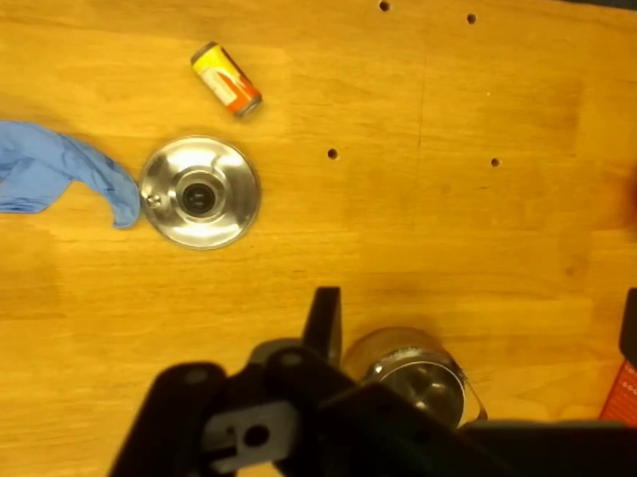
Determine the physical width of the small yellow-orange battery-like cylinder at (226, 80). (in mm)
About 28 millimetres across.
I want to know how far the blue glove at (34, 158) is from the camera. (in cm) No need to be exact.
Maybe 40 centimetres.
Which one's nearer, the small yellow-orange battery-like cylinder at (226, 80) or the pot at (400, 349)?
Pretty sure it's the small yellow-orange battery-like cylinder.
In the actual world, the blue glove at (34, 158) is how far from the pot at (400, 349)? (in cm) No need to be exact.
That's roughly 33 centimetres.
